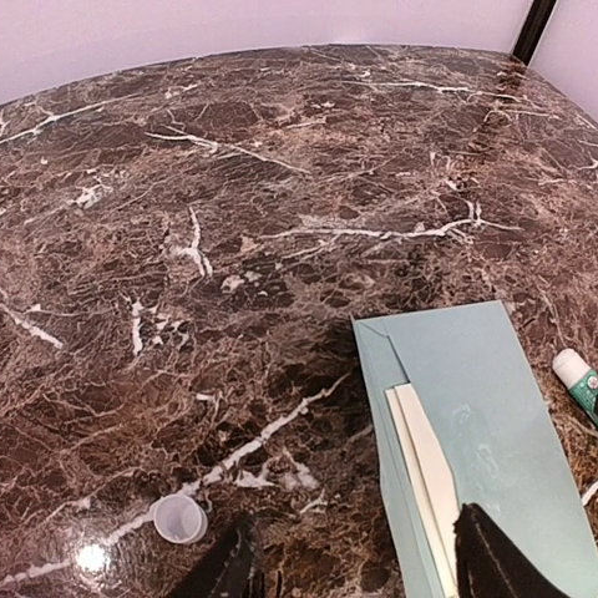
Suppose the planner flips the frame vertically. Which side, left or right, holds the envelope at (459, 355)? Right
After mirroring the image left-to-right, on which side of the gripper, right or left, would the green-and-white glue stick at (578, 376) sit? Left
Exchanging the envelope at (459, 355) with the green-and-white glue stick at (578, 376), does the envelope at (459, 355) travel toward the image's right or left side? Right
